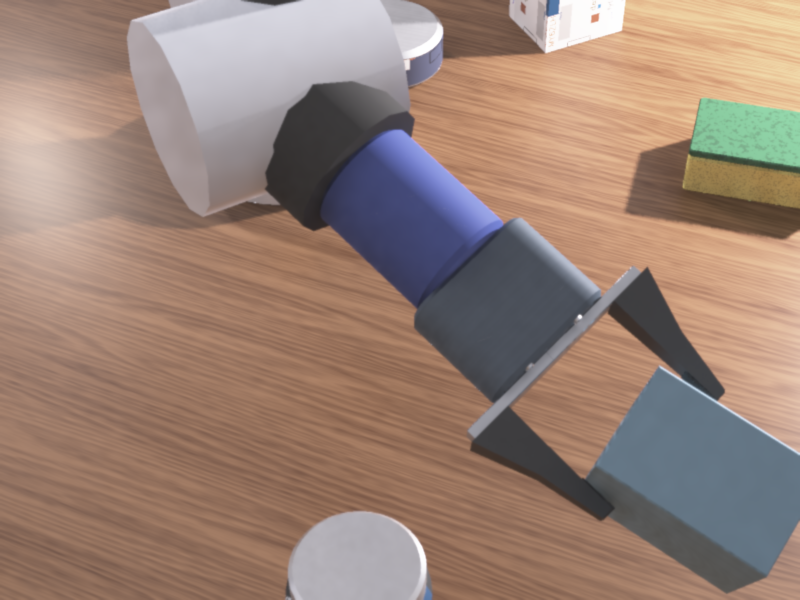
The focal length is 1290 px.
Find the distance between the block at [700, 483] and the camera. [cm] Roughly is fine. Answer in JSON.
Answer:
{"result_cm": 58}
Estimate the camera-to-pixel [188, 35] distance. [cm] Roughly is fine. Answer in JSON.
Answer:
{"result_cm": 63}
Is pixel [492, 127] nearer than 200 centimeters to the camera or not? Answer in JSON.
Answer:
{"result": true}
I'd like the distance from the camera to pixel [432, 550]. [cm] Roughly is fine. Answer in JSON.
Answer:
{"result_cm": 72}
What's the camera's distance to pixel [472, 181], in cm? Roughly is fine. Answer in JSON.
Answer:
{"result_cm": 95}
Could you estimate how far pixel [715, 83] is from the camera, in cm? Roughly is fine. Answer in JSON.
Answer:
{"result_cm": 103}
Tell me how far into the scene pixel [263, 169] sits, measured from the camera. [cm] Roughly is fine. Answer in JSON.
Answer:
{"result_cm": 65}
